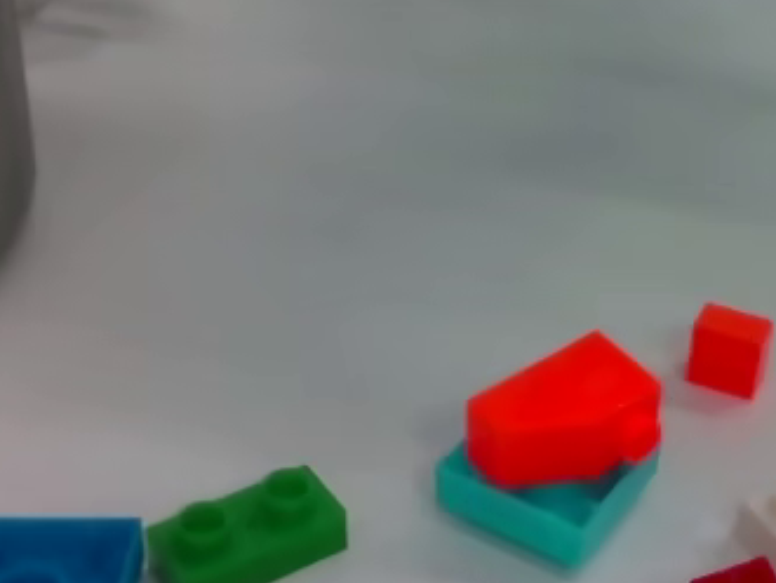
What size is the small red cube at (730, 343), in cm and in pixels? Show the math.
Actual size ~ 1.7 cm
Opposite edges: (719, 389), (738, 311)
Size in pixels = sqrt((738 - 719)**2 + (389 - 311)**2) = 80 px
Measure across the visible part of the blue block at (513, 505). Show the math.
Actual size ~ 3.5 cm
Opposite edges: (440, 504), (628, 509)
Size in pixels = sqrt((628 - 440)**2 + (509 - 504)**2) = 188 px
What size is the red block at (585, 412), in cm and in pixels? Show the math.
Actual size ~ 3.6 cm
Opposite edges: (480, 470), (651, 376)
Size in pixels = sqrt((651 - 480)**2 + (470 - 376)**2) = 195 px
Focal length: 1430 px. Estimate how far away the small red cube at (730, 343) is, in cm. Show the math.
Distance = focal length * actual size / size in pixels = 1430 * 1.7 / 80 = 30.4 cm
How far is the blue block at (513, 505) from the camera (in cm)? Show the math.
Distance = focal length * actual size / size in pixels = 1430 * 3.5 / 188 = 26.6 cm
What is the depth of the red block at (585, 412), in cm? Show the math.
Distance = focal length * actual size / size in pixels = 1430 * 3.6 / 195 = 26.4 cm
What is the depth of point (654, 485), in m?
0.282
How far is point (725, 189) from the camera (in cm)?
37.8
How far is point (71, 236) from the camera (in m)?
0.338
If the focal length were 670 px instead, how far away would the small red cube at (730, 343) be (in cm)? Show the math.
Distance = focal length * actual size / size in pixels = 670 * 1.7 / 80 = 14.2 cm
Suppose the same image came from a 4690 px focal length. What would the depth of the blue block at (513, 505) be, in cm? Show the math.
Distance = focal length * actual size / size in pixels = 4690 * 3.5 / 188 = 87.3 cm
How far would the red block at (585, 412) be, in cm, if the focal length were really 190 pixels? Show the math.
Distance = focal length * actual size / size in pixels = 190 * 3.6 / 195 = 3.5 cm
